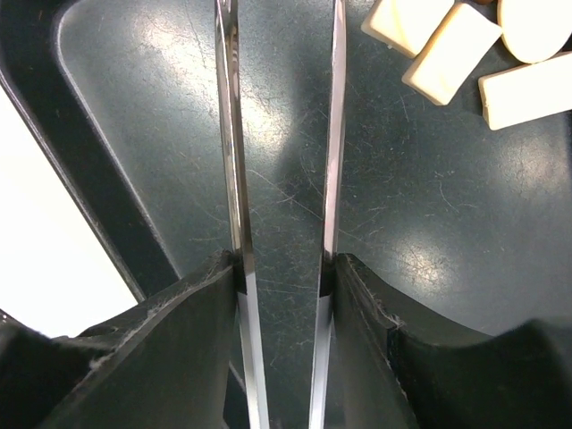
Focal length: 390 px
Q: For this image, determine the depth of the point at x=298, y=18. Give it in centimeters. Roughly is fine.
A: 16 cm
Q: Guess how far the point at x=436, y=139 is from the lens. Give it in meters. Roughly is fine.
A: 0.18 m
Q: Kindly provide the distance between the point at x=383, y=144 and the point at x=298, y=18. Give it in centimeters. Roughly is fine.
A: 7 cm
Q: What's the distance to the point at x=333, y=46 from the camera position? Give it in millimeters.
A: 164 mm
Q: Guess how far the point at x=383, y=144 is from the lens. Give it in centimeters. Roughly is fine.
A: 18 cm
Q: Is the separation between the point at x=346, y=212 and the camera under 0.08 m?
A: No
